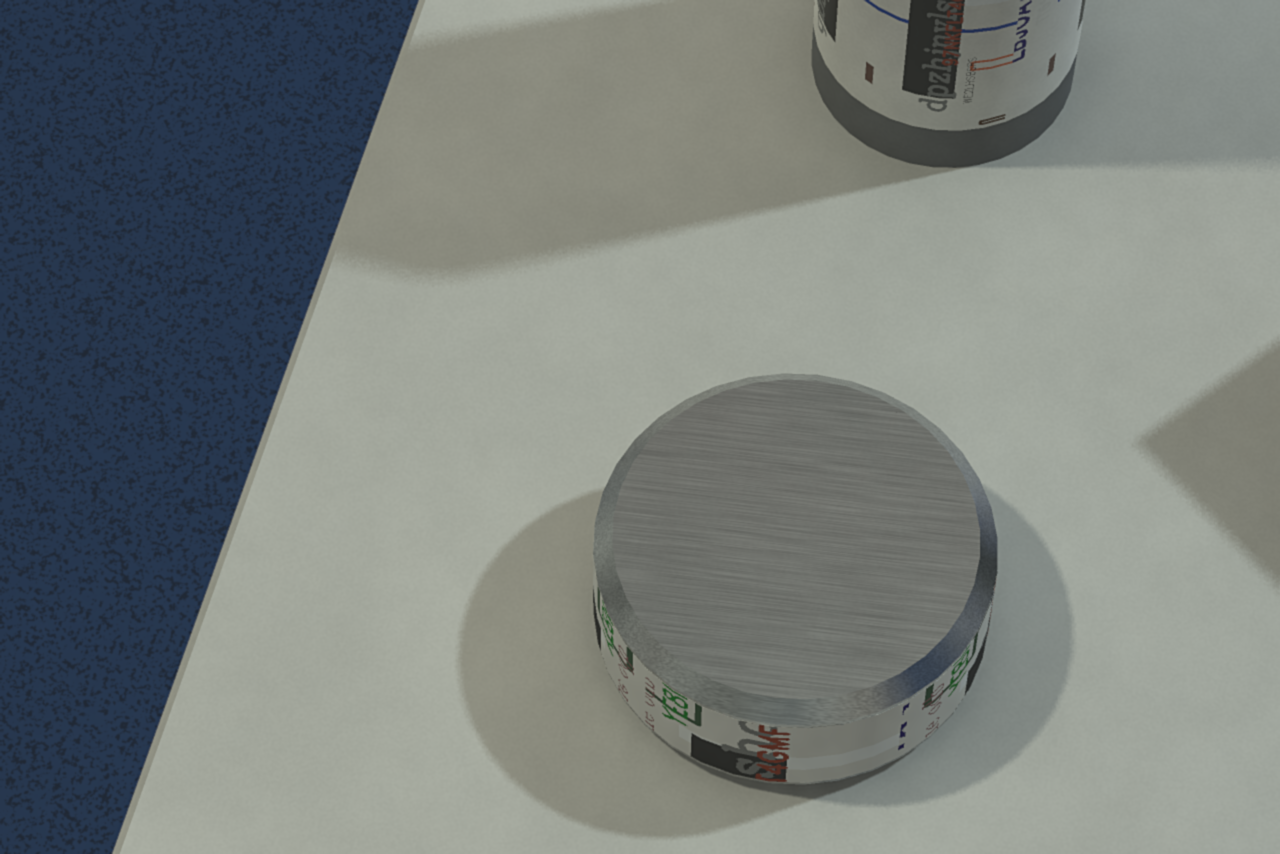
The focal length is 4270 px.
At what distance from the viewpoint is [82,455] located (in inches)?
76.23

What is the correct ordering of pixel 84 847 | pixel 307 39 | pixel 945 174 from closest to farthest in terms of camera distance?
pixel 945 174 → pixel 84 847 → pixel 307 39

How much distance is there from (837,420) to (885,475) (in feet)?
0.055

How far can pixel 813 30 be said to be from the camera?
0.990 metres

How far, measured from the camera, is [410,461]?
0.942 meters

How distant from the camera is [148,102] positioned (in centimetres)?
203.8

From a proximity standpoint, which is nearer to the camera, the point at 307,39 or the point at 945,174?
the point at 945,174

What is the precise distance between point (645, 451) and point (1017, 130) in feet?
0.444

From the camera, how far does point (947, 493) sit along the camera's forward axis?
89.8 centimetres

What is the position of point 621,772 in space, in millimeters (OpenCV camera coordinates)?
(-4, 73, 903)

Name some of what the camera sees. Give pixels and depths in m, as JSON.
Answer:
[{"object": "can", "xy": [793, 578], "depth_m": 0.887}]

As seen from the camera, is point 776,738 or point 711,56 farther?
point 711,56

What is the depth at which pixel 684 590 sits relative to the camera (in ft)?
2.905

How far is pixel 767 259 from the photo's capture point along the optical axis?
0.970 metres

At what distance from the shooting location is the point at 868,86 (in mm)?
967

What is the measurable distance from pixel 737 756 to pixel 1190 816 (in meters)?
0.097

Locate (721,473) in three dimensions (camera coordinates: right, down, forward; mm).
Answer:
(17, 10, 900)

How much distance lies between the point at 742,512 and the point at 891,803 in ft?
0.227
